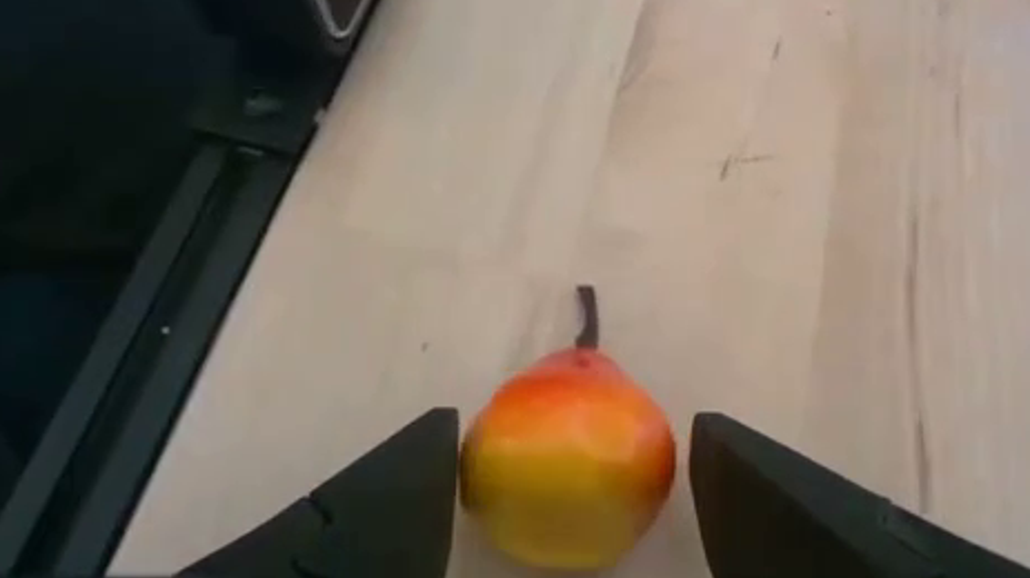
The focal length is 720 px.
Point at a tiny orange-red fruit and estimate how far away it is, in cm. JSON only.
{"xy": [568, 445], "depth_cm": 9.6}
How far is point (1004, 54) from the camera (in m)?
0.157
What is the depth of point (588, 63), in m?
0.154
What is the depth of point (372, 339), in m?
0.128
